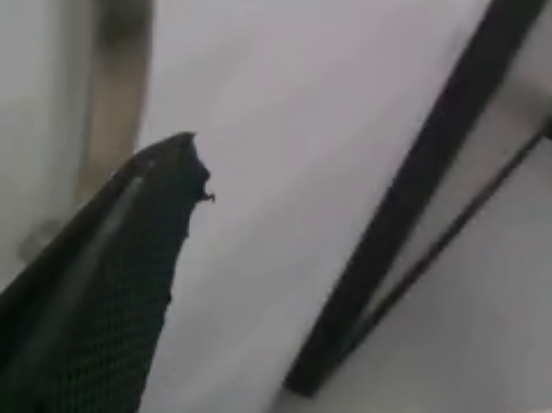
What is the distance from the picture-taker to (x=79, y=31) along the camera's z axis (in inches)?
7.51

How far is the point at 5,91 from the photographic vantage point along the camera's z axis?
0.602 feet

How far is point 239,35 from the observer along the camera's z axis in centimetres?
26.5

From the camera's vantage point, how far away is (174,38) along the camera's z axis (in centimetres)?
23.4

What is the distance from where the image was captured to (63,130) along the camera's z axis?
21.0 cm

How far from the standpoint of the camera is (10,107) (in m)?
0.19

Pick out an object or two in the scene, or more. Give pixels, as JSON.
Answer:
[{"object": "metal handles", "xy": [98, 17]}]
